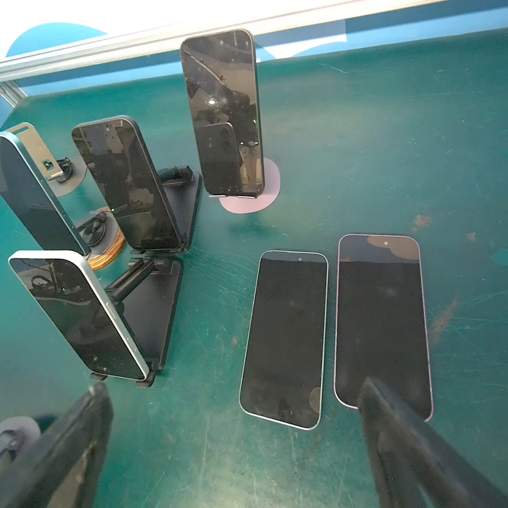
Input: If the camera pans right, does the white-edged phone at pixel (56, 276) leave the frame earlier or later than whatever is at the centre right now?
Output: Earlier.
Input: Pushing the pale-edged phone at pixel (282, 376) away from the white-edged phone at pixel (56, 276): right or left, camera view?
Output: Right.
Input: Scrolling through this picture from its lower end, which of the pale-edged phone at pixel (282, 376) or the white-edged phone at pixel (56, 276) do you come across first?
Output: The pale-edged phone.
